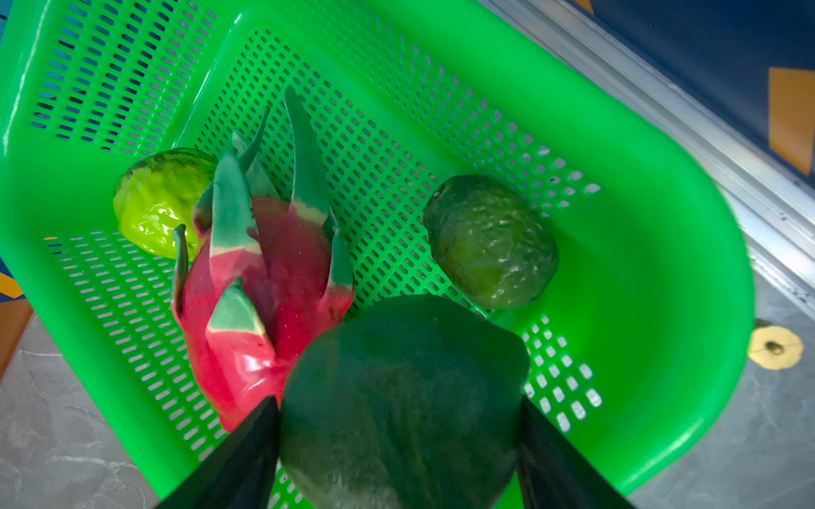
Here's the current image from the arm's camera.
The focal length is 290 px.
1. What gripper opening do I need for the dark green fruit at (493, 250)?
71 millimeters
2. What's the camera's distance to the dark green fruit at (493, 250)?
135 millimeters
